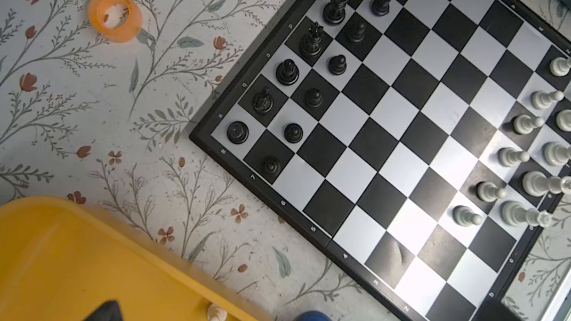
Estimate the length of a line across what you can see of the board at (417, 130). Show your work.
Actual size ~ 27.7 cm
Endpoints: (320, 250), (521, 5)
Size in the image = sqrt((521 - 320)**2 + (250 - 5)**2) = 317 px
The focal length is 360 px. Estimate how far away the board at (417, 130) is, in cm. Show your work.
Distance = focal length * actual size / size in the image = 360 * 27.7 / 317 = 31.5 cm
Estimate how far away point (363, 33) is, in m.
0.310
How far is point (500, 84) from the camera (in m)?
0.323
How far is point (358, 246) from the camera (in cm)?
29.6
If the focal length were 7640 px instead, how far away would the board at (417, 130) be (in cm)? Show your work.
Distance = focal length * actual size / size in the image = 7640 * 27.7 / 317 = 667.6 cm
